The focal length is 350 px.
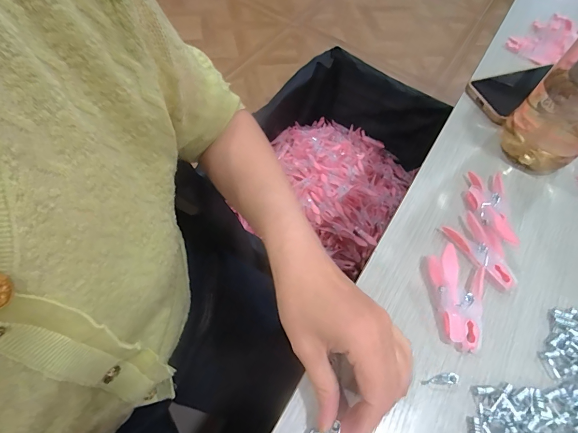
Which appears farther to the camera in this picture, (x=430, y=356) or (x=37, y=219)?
(x=430, y=356)

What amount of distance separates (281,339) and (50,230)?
1.211 feet

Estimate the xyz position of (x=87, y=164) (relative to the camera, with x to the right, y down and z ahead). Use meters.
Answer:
(-0.112, -0.029, 0.192)

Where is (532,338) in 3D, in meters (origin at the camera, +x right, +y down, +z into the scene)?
(0.211, 0.105, 0.299)

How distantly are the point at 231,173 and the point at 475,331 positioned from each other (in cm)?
25.6

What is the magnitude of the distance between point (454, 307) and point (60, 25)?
12.98 inches

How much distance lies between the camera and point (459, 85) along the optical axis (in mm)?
1482

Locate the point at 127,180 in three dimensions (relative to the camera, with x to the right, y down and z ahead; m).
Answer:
(-0.106, -0.023, 0.227)

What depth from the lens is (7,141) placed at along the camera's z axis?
0.513ft

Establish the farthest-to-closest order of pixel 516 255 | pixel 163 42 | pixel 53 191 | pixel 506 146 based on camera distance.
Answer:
pixel 506 146 > pixel 516 255 > pixel 163 42 > pixel 53 191

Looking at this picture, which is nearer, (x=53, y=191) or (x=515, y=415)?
(x=53, y=191)

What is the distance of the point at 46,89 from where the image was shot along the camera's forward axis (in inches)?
6.60

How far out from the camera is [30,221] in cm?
17.1

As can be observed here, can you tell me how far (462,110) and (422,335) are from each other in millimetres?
303

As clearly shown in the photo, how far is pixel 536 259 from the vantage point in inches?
13.46

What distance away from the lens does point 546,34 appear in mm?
531

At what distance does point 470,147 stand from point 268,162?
25.1 cm

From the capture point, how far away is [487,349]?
0.951 feet

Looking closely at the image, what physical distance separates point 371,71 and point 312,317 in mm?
928

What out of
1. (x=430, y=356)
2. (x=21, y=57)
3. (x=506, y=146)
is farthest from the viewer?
(x=506, y=146)

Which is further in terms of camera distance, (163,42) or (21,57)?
(163,42)

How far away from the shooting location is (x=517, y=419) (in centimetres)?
25.9

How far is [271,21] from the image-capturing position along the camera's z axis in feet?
5.811
